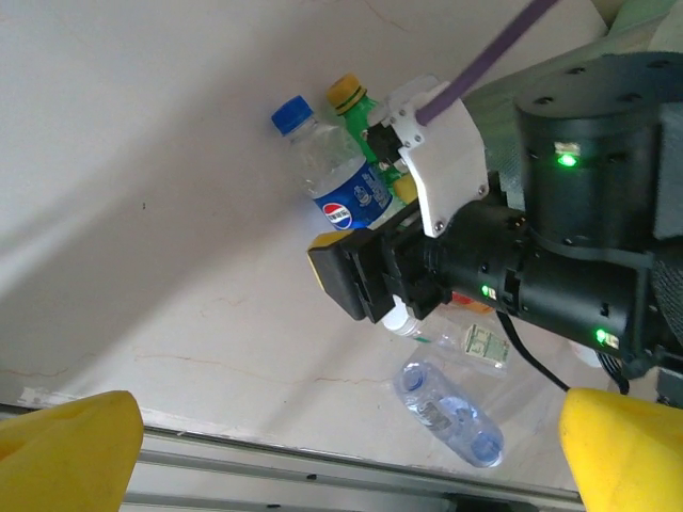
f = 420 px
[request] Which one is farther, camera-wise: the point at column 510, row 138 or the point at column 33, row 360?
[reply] The point at column 510, row 138, by depth.
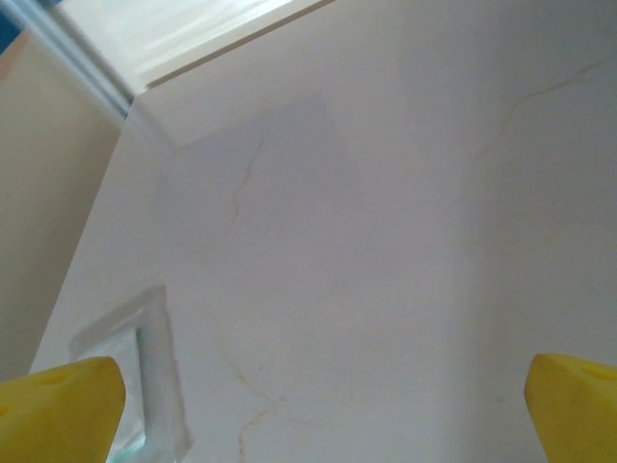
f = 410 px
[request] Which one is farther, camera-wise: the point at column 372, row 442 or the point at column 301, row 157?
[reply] The point at column 301, row 157, by depth.
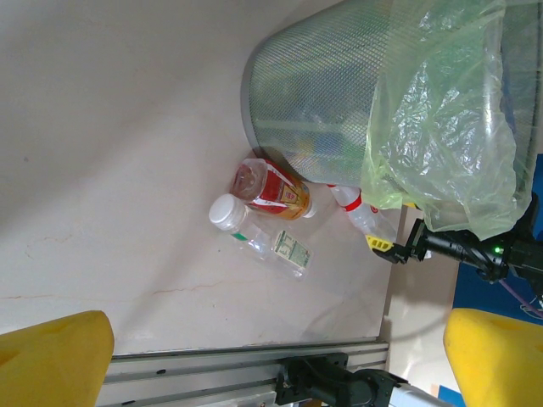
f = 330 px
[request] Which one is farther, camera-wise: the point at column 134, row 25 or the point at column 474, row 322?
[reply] The point at column 134, row 25, by depth.
